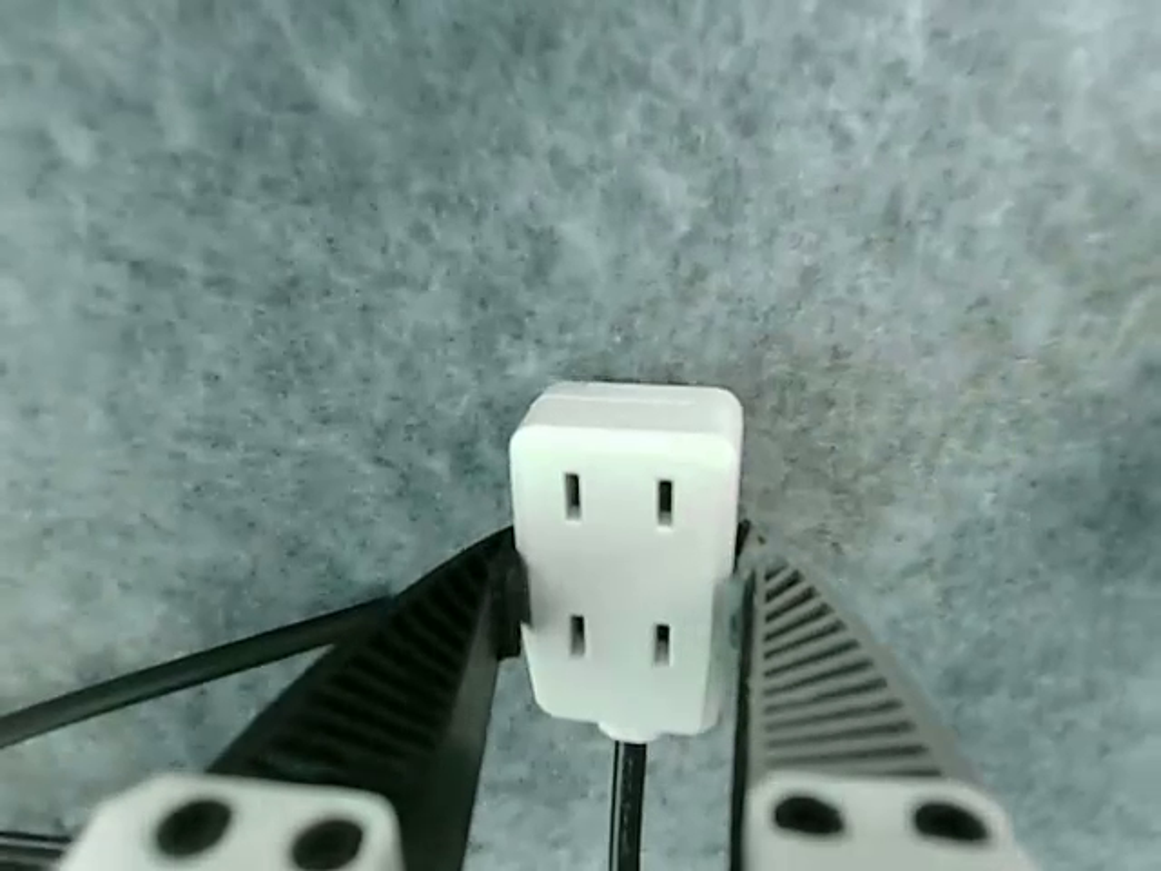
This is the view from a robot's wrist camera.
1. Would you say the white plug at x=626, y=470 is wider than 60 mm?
No
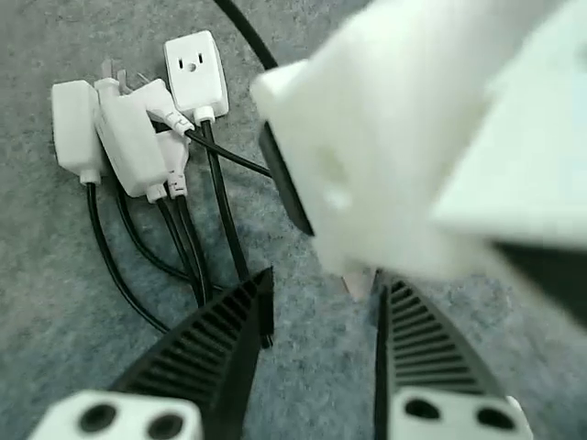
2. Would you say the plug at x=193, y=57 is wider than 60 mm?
No
